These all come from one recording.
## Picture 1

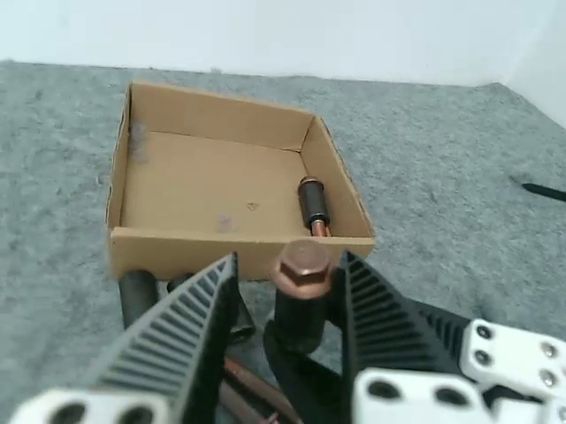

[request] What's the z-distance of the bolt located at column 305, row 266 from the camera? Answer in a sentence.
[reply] It's roughly 11.3 centimetres from the lens.
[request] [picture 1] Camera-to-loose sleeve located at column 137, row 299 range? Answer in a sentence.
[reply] Its depth is about 20.4 centimetres.
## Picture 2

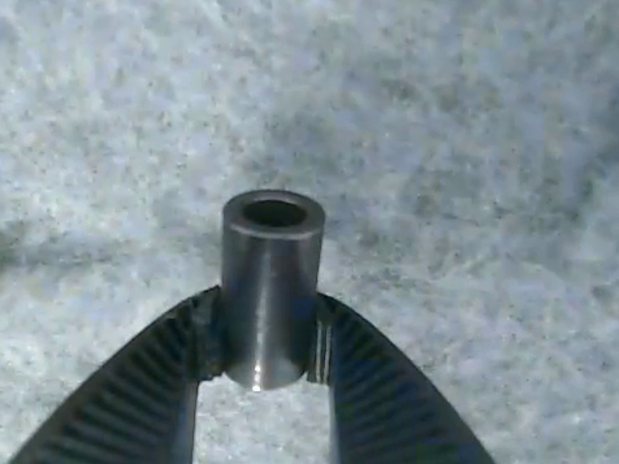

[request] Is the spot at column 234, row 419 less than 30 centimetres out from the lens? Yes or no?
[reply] Yes.
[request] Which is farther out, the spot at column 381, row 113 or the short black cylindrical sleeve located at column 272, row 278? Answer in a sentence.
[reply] The spot at column 381, row 113 is further.
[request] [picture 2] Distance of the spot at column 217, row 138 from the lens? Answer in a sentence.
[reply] I'd estimate 13.2 centimetres.
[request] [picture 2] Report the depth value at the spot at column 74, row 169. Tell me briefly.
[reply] Maybe 13.5 centimetres.
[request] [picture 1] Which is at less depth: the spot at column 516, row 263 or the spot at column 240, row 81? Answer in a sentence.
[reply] Pretty sure it's the spot at column 516, row 263.
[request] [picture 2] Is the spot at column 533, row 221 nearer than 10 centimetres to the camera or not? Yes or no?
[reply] No.
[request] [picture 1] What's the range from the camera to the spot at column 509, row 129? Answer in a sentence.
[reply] It's 53.8 centimetres away.
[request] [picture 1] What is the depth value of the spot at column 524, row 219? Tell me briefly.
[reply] About 39.7 centimetres from the camera.
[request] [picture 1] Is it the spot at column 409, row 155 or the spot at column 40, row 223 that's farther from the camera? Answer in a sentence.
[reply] It's the spot at column 409, row 155.
